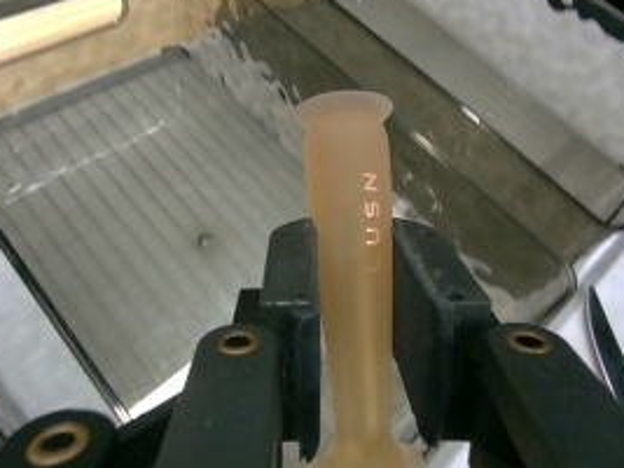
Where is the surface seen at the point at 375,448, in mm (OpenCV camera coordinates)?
(10, 35, 84)

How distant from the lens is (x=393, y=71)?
24.6cm

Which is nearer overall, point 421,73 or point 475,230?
point 475,230

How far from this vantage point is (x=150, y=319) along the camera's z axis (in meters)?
0.228

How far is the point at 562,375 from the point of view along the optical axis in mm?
63

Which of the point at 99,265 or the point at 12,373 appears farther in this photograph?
the point at 99,265

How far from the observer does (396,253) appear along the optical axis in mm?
90

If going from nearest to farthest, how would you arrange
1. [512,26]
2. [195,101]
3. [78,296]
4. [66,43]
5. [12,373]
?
[12,373] < [78,296] < [66,43] < [195,101] < [512,26]

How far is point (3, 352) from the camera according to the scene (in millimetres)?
211

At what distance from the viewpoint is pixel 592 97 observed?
13.09 inches

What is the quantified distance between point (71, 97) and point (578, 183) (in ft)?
1.032

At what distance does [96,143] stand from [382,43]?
0.159 metres

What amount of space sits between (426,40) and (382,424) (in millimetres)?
348

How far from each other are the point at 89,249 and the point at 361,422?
0.638 ft

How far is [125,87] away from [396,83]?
0.161 meters

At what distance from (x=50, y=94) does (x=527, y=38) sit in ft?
1.004

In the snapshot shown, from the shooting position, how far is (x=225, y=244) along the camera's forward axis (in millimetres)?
255

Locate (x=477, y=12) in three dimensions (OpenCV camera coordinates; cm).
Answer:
(11.9, -15.8, 36.0)

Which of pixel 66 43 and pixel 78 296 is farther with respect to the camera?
pixel 66 43

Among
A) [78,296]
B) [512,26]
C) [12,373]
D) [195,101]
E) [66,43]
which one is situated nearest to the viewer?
[12,373]

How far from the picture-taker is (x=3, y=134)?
264 mm

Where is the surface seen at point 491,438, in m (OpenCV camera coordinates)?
(0.025, 0.028, 0.070)

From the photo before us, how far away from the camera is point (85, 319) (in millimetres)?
223
